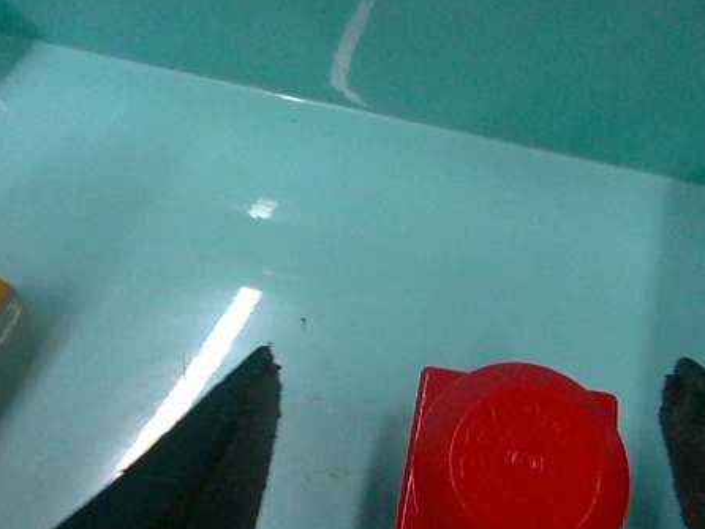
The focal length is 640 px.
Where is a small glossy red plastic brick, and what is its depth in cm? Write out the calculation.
Location: (512, 482)
Opposite edges: (407, 464), (628, 502)
Apparent span = √((628 − 407)² + (502 − 464)²) = 224 px
Physical span ≈ 2.9 cm
Distance from the camera = focal length × physical span ÷ apparent span = 640 × 2.9 ÷ 224 = 8.3 cm
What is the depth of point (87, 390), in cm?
14.5
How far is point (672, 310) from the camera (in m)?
0.145
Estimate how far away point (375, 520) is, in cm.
12.8
